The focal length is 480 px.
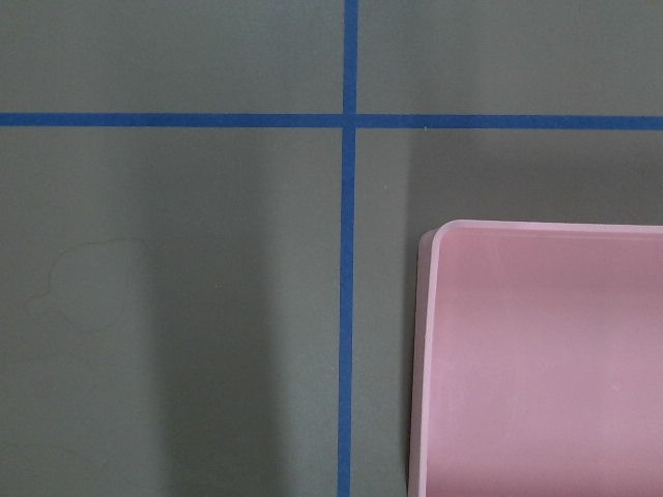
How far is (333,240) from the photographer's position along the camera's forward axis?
363mm

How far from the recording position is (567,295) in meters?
0.359

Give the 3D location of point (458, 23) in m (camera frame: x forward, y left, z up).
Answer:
(0.349, -0.092, 0.163)

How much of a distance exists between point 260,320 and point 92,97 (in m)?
0.210

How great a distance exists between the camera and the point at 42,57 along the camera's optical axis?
14.07 inches

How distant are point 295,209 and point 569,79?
22.3 centimetres

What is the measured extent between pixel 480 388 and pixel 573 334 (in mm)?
81

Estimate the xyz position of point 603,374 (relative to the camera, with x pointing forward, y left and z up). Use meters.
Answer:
(0.363, -0.205, -0.097)

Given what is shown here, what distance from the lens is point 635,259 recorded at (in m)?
0.356

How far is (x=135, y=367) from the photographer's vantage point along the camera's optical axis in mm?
374

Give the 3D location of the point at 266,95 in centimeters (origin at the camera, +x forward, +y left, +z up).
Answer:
(35.6, 4.9, 11.3)

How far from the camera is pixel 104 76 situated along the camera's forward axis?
1.173 ft

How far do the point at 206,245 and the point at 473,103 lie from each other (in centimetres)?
22.7

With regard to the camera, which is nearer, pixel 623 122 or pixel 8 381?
pixel 623 122

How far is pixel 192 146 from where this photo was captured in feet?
1.182

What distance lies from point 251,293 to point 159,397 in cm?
11.0

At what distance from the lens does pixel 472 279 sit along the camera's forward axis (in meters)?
0.360

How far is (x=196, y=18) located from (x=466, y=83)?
0.205 meters

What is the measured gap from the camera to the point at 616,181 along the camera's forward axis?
0.355 m
